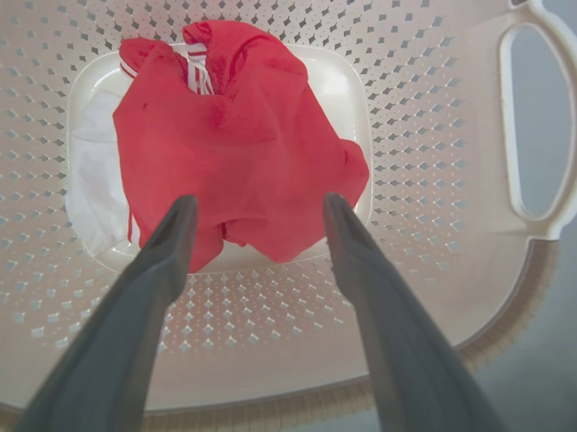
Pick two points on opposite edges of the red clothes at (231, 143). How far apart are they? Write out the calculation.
True size ≈ 14.9 cm
Endpoints: (119, 159), (333, 129)
Apparent size = √((333 - 119)² + (159 - 129)²) = 216 px
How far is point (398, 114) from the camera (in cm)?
25.9
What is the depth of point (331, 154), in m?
0.241
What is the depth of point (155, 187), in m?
0.193
